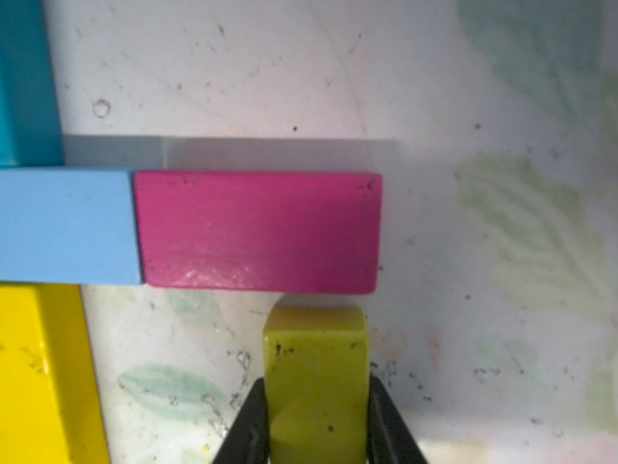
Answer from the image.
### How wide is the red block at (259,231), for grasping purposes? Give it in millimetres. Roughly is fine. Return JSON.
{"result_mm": 27}

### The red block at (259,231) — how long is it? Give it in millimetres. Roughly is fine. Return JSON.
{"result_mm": 59}

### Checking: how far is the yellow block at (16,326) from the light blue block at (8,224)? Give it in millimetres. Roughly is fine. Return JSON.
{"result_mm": 28}

